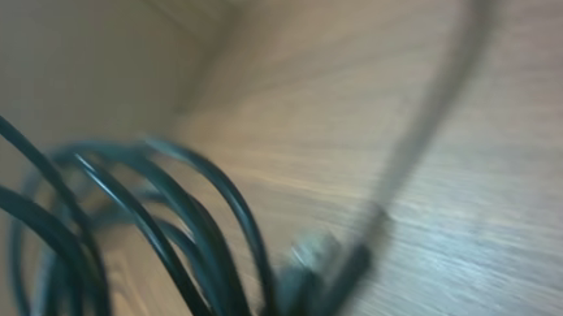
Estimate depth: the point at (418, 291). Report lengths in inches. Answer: About 9.6 in
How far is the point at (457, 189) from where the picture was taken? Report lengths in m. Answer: About 0.262 m
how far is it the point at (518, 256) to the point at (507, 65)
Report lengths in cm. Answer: About 13.3 cm
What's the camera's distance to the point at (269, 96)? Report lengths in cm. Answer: About 54.7 cm
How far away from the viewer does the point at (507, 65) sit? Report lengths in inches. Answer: About 11.1 in
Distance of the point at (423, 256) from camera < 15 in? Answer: Yes
